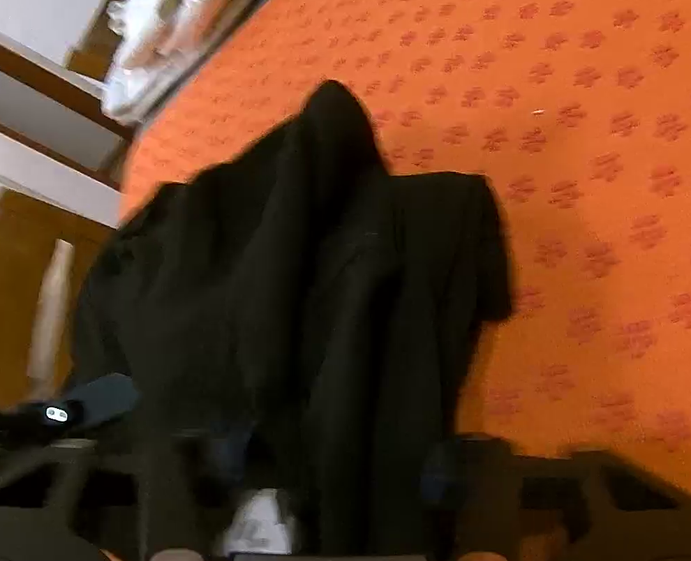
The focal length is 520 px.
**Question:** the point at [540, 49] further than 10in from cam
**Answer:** No

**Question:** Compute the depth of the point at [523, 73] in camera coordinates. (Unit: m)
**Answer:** 0.204

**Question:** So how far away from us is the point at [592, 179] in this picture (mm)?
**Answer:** 165

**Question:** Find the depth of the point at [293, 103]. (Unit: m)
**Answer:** 0.330

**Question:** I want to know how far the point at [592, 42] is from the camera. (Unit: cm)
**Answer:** 18.3

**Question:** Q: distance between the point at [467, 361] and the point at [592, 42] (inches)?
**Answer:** 5.6

